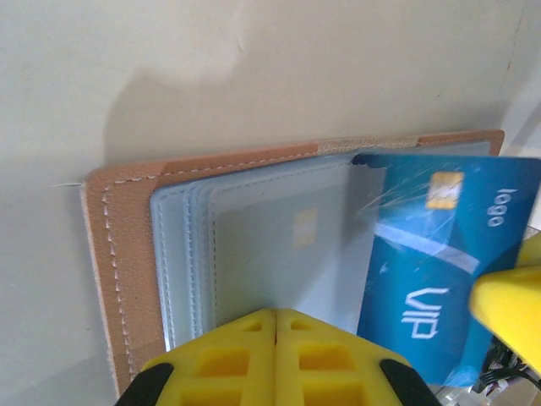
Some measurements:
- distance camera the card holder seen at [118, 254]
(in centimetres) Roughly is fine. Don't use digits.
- Seven centimetres
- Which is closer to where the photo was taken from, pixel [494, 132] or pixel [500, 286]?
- Pixel [500, 286]
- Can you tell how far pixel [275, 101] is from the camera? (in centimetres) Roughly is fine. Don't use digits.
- Eight centimetres
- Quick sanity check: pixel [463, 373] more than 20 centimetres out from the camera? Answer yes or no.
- No
